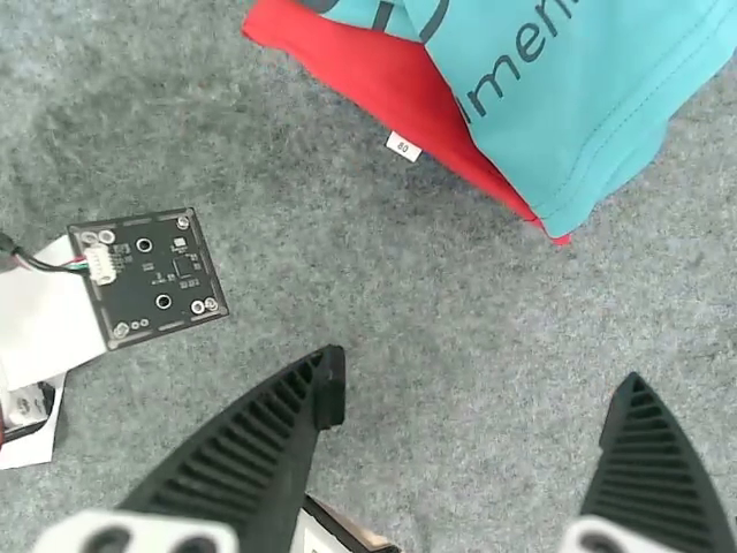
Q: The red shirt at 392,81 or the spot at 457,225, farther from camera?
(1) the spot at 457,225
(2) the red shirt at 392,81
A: (1) the spot at 457,225
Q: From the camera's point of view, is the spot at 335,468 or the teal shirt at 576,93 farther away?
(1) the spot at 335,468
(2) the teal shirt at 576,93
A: (1) the spot at 335,468
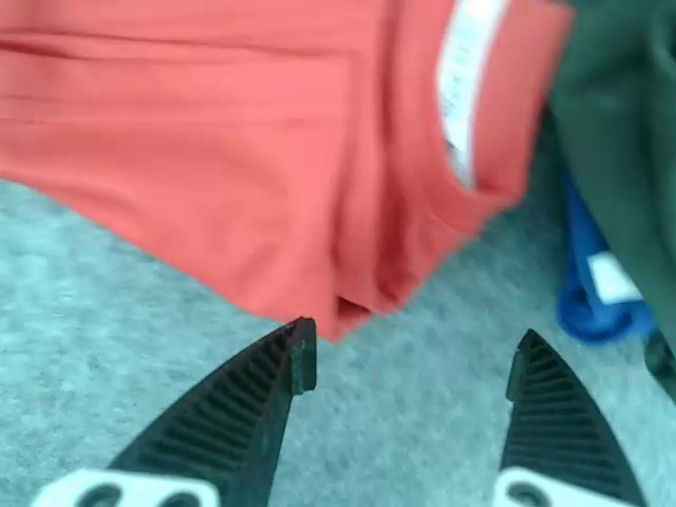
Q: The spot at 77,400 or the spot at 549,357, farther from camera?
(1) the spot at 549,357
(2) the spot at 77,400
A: (2) the spot at 77,400
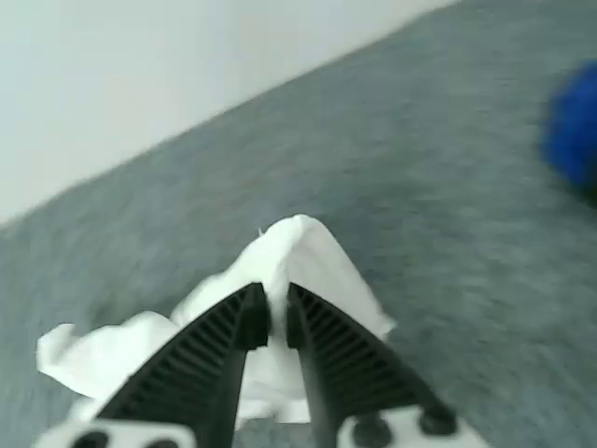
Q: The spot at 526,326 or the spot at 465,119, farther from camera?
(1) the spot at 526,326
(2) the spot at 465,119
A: (2) the spot at 465,119
